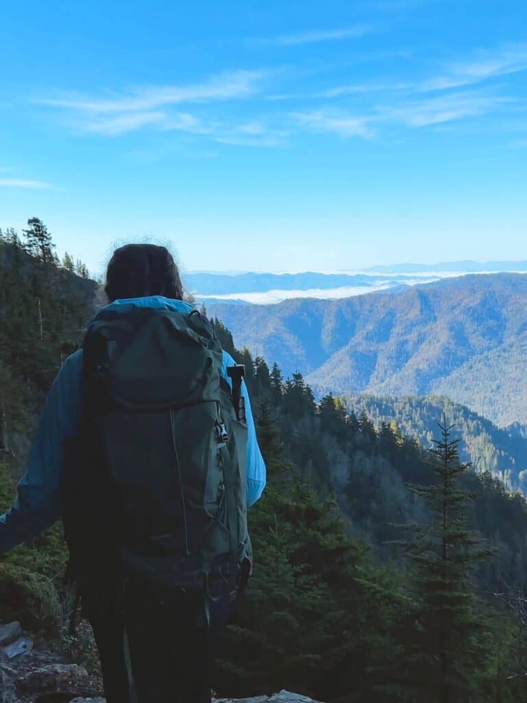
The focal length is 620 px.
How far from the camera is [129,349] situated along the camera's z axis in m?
2.01

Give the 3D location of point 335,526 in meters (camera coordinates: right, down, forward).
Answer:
(1.23, 3.02, 10.62)

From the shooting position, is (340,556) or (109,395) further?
(340,556)

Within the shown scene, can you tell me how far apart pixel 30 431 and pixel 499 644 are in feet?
63.7

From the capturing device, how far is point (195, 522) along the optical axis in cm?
201

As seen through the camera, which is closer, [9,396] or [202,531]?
[202,531]

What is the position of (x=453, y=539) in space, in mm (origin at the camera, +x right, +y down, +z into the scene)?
(2489, 2471, 8094)

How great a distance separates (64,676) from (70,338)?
29.9 metres

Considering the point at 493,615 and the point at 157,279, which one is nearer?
the point at 157,279

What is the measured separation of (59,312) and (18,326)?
8070mm

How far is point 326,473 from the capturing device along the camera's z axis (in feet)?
235

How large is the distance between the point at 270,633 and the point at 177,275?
21.2 feet

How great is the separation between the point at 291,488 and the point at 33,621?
25.1 ft

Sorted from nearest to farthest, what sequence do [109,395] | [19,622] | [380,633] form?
[109,395], [19,622], [380,633]

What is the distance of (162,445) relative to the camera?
1967 mm

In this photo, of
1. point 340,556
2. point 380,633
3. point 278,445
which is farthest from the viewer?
point 278,445

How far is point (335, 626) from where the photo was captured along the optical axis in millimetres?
8492

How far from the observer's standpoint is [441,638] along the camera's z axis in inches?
312

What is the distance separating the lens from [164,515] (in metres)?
1.96

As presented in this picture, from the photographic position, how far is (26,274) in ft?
142

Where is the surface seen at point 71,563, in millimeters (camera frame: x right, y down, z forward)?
(-651, 719, 2096)

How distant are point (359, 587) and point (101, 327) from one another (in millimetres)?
8059

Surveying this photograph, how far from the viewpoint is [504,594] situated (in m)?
6.83
